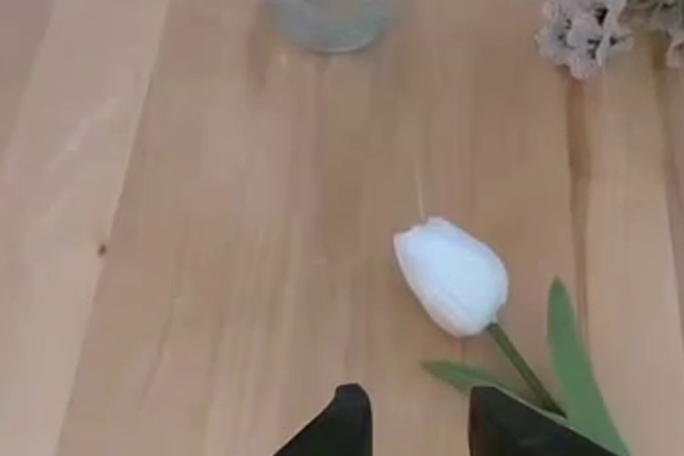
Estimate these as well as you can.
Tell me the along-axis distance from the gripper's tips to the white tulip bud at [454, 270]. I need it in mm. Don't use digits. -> One hundred twenty millimetres.
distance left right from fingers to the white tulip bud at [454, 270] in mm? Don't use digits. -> Twenty-two millimetres right.
